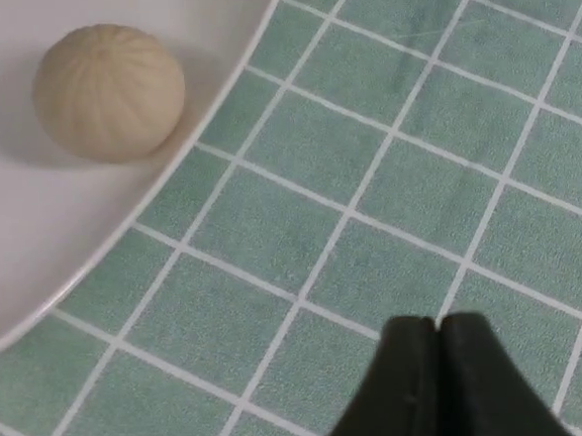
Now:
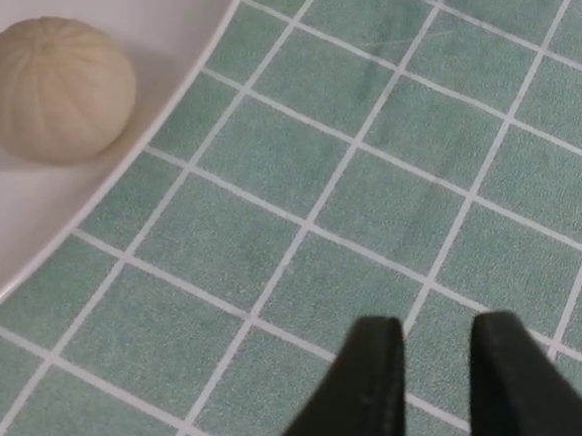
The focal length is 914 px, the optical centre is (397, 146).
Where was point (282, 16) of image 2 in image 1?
[318, 13]
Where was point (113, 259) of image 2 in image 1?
[170, 249]
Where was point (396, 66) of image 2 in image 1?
[429, 56]
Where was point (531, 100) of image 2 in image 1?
[560, 84]
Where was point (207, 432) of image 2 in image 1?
[262, 407]
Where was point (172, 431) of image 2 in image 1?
[230, 407]
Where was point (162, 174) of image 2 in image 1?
[212, 167]
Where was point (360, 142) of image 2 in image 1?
[396, 131]
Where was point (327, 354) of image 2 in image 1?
[372, 334]
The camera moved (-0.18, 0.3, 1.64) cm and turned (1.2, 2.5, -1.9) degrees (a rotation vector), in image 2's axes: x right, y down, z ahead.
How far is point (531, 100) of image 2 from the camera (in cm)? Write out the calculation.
Match in image 1: (560, 84)
Lens distortion: small
Corrected for the turn = (560, 84) rotated by (-1.2, -2.5, 1.9) degrees = (521, 108)
Parallax in x = 521 − 531 = -10 px
Pixels from centre = 521 − 397 = 124 px
Depth = (focal length × move right − pixels from centre × move ahead) ÷ parallax = (914 × (-0.18) − 124 × 1.64) ÷ (-10) = (-164.52 − 203.36) ÷ (-10) = -367.88 ÷ (-10) = 36.8 cm
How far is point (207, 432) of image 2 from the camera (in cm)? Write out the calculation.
Match in image 1: (262, 407)
Lens distortion: small
Corrected for the turn = (262, 407) rotated by (-1.2, -2.5, 1.9) degrees = (211, 425)
Parallax in y = 425 − 432 = -7 px, too small to triangulate
Depth by eye ≈ 28.5 cm
